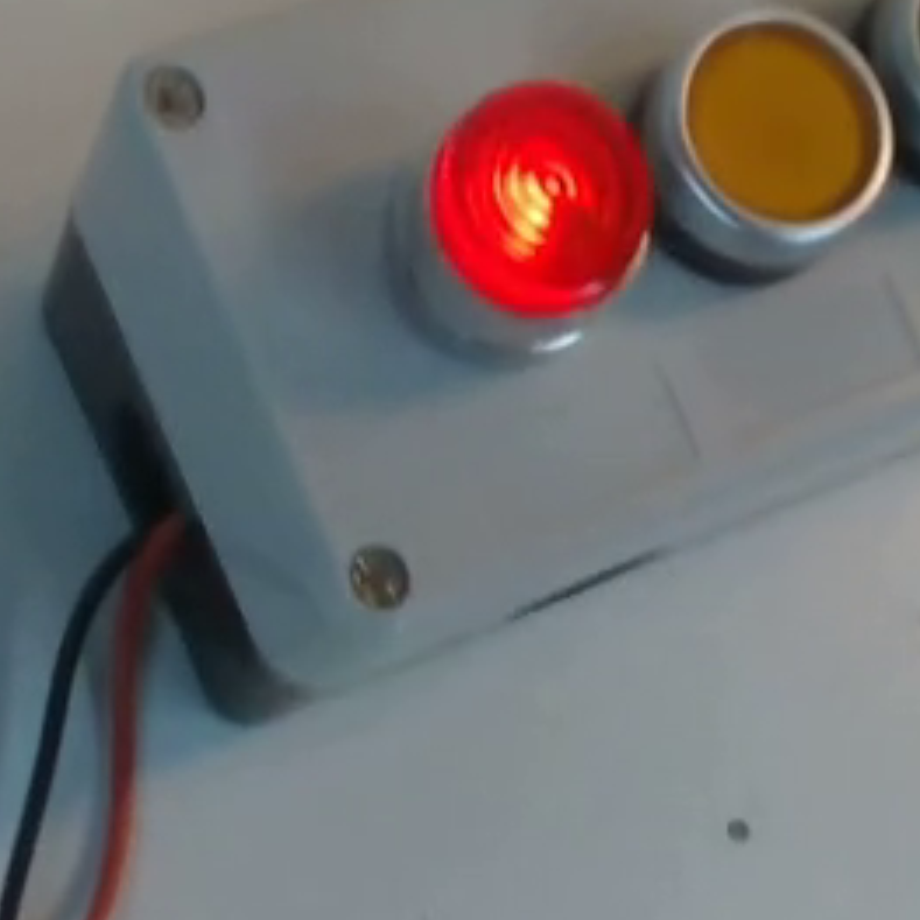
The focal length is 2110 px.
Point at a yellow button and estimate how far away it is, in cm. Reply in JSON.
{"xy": [785, 124], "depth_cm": 24.8}
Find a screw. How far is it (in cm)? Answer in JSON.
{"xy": [379, 571], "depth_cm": 24.0}
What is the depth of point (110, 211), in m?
0.261
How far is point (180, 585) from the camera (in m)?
0.297
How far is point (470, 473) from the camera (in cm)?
24.4
